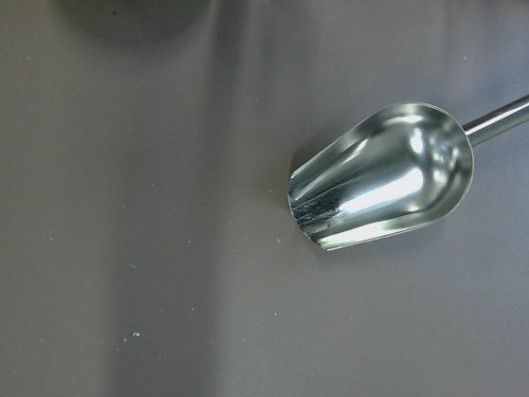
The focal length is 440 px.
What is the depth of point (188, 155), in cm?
37.2
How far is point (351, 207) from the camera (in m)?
0.36
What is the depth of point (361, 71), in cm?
37.7
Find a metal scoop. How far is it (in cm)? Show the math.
Location: (398, 171)
Edges: (407, 102), (466, 190)
Size in pixels = √((466 - 407)² + (190 - 102)²) = 106 px
True size ≈ 8.2 cm
Depth = focal length × true size / size in pixels = 440 × 8.2 / 106 = 34.0 cm
